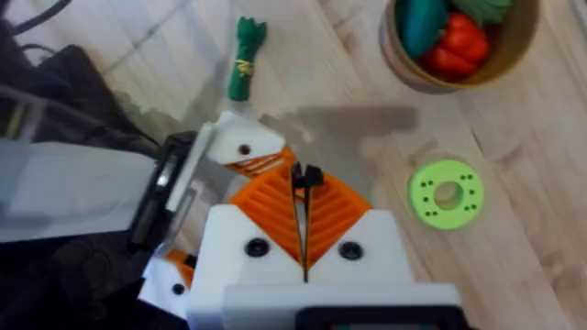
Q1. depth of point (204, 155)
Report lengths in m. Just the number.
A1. 0.251

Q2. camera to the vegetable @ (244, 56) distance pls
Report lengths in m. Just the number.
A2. 0.403

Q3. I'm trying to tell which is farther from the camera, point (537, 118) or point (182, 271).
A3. point (537, 118)

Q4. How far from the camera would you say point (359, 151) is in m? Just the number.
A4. 0.433

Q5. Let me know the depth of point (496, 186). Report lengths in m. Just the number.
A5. 0.431

